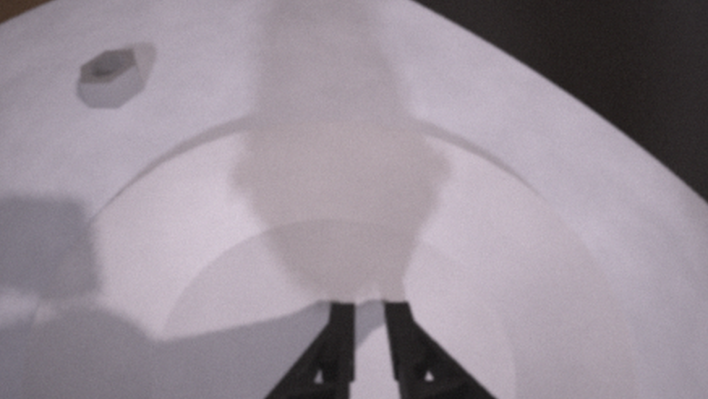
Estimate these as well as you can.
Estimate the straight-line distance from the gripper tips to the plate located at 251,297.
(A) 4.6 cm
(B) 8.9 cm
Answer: A
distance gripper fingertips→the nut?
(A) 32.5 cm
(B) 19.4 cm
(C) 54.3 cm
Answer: B
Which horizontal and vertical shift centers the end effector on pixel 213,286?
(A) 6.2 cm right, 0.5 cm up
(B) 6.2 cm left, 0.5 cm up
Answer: B
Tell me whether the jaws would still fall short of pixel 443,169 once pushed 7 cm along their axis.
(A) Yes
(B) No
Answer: B
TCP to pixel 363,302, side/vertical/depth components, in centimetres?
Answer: 0.2 cm left, 0.0 cm up, 0.7 cm forward
